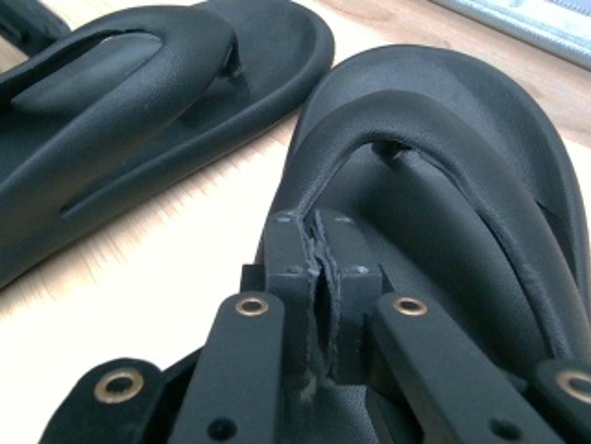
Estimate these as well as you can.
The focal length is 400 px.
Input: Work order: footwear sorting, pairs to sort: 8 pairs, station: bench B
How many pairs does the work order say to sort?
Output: 8 pairs
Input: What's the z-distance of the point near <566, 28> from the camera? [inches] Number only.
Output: 8.0
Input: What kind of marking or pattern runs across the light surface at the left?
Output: It has faint streaks that look like wood grain.
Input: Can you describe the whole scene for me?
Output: A black two-fingered gripper reaches in from the bottom of the view, over one of two black flip-flops. The flip-flops rest on a light, wood-grained surface. Part of a pale, silvery object shows in the top right corner.
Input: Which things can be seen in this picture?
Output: A pair of black flip-flops, a black gripper, a light wooden-looking surface and part of a silvery object in the top right corner.
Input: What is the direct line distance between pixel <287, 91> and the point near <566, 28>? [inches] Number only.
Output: 5.5
